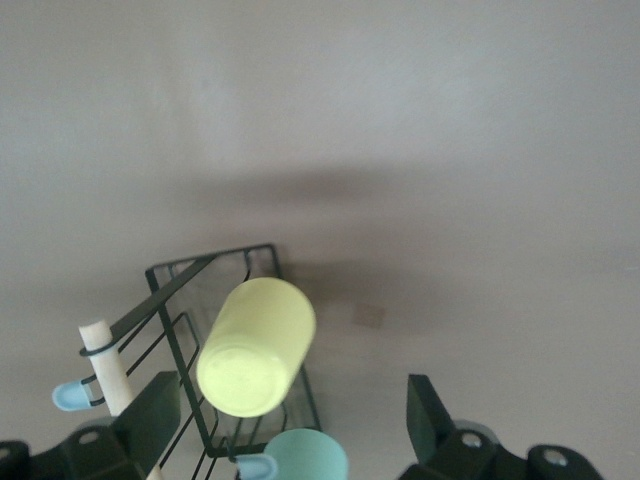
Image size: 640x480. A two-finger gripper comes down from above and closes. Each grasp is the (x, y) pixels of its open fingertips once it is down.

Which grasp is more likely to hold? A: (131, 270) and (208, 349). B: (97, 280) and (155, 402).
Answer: B

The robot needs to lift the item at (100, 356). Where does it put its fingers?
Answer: [[93, 302], [165, 380]]

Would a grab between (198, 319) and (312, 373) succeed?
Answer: Yes

